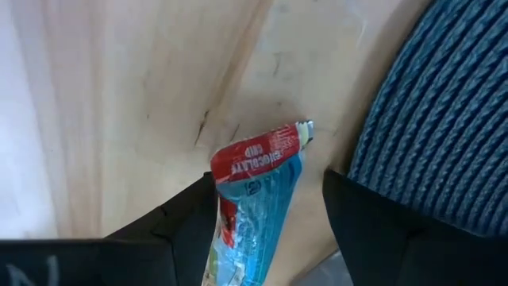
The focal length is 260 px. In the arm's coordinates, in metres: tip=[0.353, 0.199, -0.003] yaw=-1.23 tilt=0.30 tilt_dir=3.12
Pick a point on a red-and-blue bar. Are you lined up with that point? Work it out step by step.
Red-and-blue bar: pixel (255, 191)
Spot straight below the gripper: (277, 185)
Error right in the image ≈ -0.008 m
Error up in the image ≈ 0.018 m, ignoring height (the point only appears below the landing spot because of the viewpoint)
Image right, in the arm's axes = (cos(yaw), sin(yaw)) = (cos(-1.23), sin(-1.23)) = (0.334, -0.942)
Image up, in the arm's axes = (-sin(yaw), cos(yaw)) = (0.942, 0.334)
Move = error right × image right + error up × image up = -0.008 × (0.334, -0.942) + 0.018 × (0.942, 0.334) = (0.014, 0.014) m
Goal = tip + move = (0.353, 0.199) + (0.014, 0.014) = (0.367, 0.213) m
Distance to move = √(0.014² + 0.014²) = 0.01980 m
Lined up (within 0.02 m)? 0.01980 < 0.02, so yes
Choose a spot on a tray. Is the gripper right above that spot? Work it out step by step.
Tray: pixel (444, 119)
Spot straight below the gripper: (277, 185)
Error right in the image ≈ 0.051 m
Error up in the image ≈ 0.036 m
Image right, in the arm's axes = (cos(yaw), sin(yaw)) = (cos(-1.23), sin(-1.23)) = (0.334, -0.942)
Image up, in the arm's axes = (-sin(yaw), cos(yaw)) = (0.942, 0.334)
Move = error right × image right + error up × image up = 0.051 × (0.334, -0.942) + 0.036 × (0.942, 0.334) = (0.051, -0.036) m
Goal = tip + move = (0.353, 0.199) + (0.051, -0.036) = (0.404, 0.163) m
Distance to move = √(0.051² + (-0.036)²) = 0.062 m
Lined up (within 0.02 m)? 0.062 ≥ 0.02, so no
